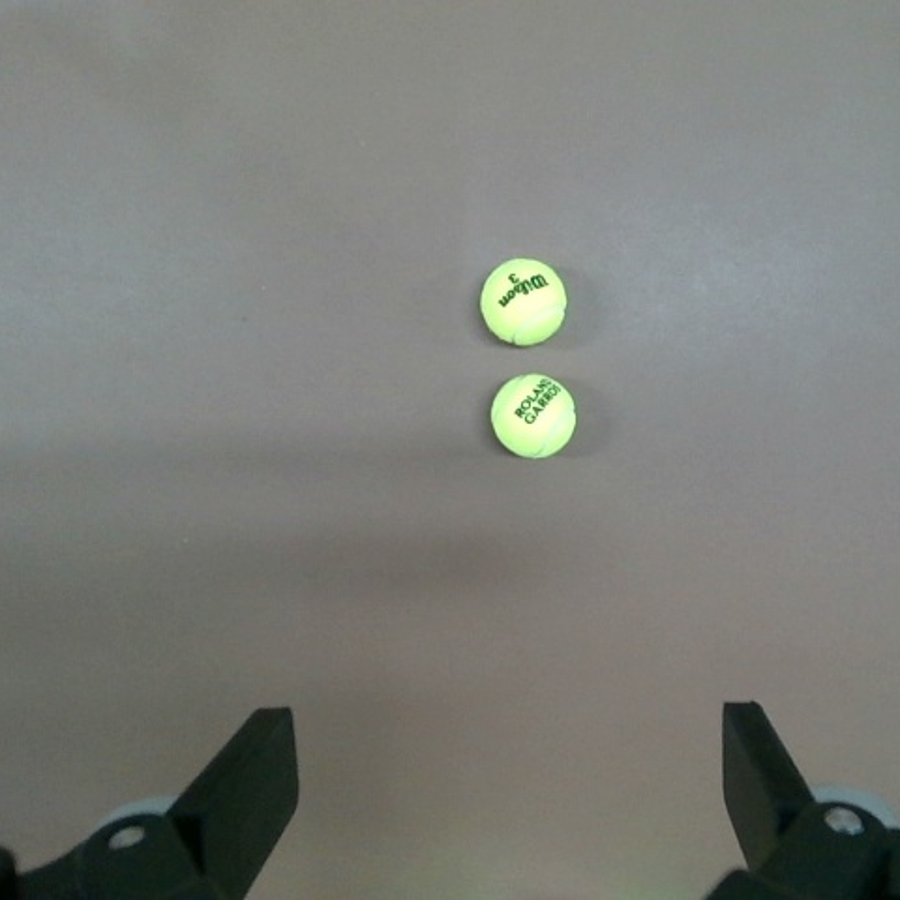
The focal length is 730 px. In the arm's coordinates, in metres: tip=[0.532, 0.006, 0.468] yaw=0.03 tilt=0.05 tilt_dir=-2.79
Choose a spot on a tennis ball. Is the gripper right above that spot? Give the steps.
Tennis ball: pixel (535, 417)
Spot straight below the gripper: (563, 450)
Offset right in the picture ~ -0.021 m
Offset up in the picture ~ 0.034 m
Picture right, in the arm's axes = (cos(yaw), sin(yaw)) = (cos(0.03), sin(0.03)) = (1.000, 0.030)
Picture up, in the arm's axes = (-sin(yaw), cos(yaw)) = (-0.030, 1.000)
Move = offset right * picture right + offset up * picture up = -0.021 * (1.000, 0.030) + 0.034 * (-0.030, 1.000) = (-0.022, 0.033) m
Goal = tip + move = (0.532, 0.006) + (-0.022, 0.033) = (0.510, 0.039) m
Length of the move = sqrt((-0.022)**2 + 0.033**2) = 0.040 m
Lined up (within 0.02 m)? 0.040 >= 0.02, so no
